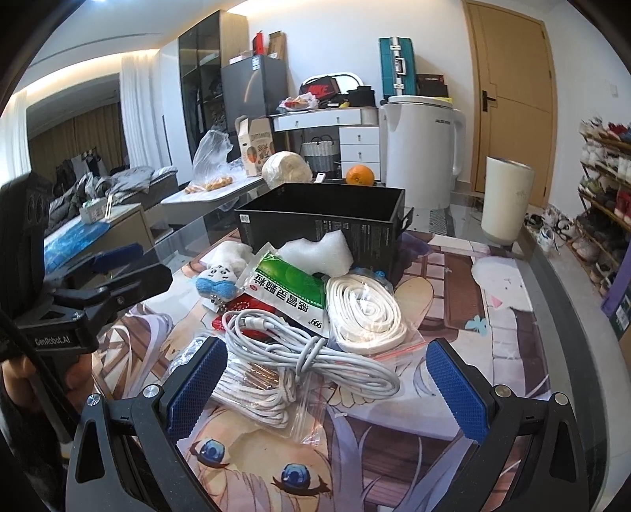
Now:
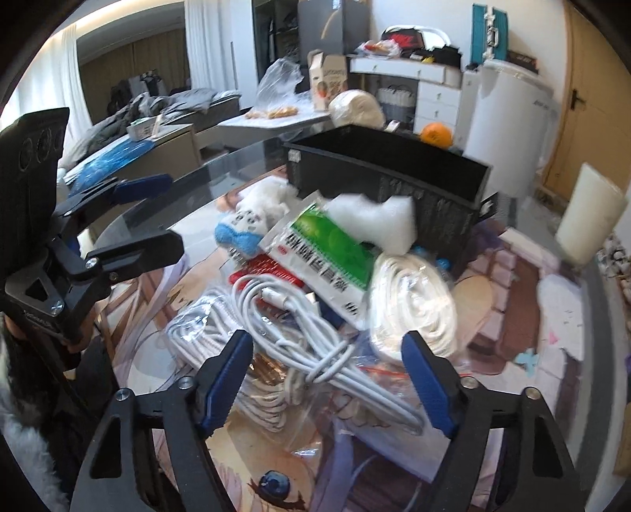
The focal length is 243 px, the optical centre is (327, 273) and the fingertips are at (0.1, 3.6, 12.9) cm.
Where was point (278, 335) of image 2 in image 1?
[264, 345]
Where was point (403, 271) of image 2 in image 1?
[349, 287]
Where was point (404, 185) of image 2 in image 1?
[334, 222]
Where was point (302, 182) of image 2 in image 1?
[254, 239]
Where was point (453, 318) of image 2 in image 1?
[398, 309]
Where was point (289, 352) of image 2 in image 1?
[276, 354]
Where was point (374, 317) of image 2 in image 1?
[335, 323]
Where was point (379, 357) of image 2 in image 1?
[347, 351]
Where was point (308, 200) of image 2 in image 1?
[263, 250]
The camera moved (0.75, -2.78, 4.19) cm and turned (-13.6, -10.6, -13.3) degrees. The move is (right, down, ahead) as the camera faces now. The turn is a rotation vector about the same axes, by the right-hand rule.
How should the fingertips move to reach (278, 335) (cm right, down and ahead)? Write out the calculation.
Same point in image 1: (264, 345)
Lens distortion: small
Without the rotation = (264, 345) rotated by (13.6, 10.6, 13.3) degrees = (304, 274)
Parallax in y = 274 − 335 = -61 px
Pixels from centre = 274 − 273 = 1 px
Depth = (focal length × move down − pixels from centre × move ahead) ÷ parallax = (243 × (-2.78) − 1 × 4.19) ÷ (-61) = (-675.54 − 4.19) ÷ (-61) = -679.73 ÷ (-61) = 11.1 cm
Right of the camera ≈ -2.3 cm
Down from the camera ≈ 3.0 cm
Offset = (right, down, depth) − fingertips = (-2.3, 3.0, 11.1) − (0.1, 3.6, 12.9) = (-2.4, -0.6, -1.8) cm
Between the fingers? maybe
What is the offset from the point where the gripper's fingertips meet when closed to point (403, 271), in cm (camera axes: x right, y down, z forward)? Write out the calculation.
Same point in image 1: (349, 287)
Lens distortion: small
Without the rotation = (349, 287) rotated by (13.6, 10.6, 13.3) degrees = (399, 239)
Parallax in y = 239 − 271 = -32 px
Pixels from centre = 239 − 273 = -34 px
Depth = (focal length × move down − pixels from centre × move ahead) ÷ parallax = (243 × (-2.78) − (-34) × 4.19) ÷ (-32) = (-675.54 − (-142.46)) ÷ (-32) = -533.08 ÷ (-32) = 16.7 cm
Right of the camera ≈ 5.4 cm
Down from the camera ≈ -0.1 cm
Offset = (right, down, depth) − fingertips = (5.4, -0.1, 16.7) − (0.1, 3.6, 12.9) = (5.3, -3.7, 3.8) cm
Between the fingers? no
